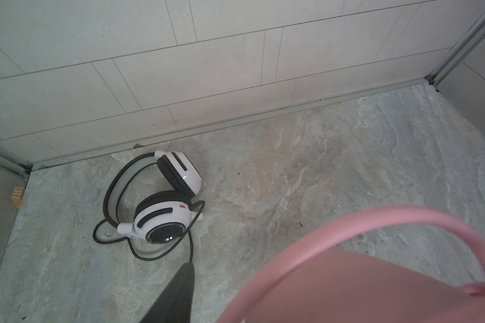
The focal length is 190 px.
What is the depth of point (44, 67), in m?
0.34
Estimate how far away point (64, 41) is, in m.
0.32
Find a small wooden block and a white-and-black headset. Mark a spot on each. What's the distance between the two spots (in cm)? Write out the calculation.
Small wooden block: pixel (16, 196), depth ≈ 44.4 cm
White-and-black headset: pixel (165, 218), depth ≈ 31.6 cm
Gap across the image ≈ 39.4 cm
Depth gap = 44.4 - 31.6 = 12.8 cm
Total distance = √(gap across the image² + depth gap²) = √(39.4² + 12.8²) = 41.4 cm
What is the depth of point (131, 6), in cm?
30.1
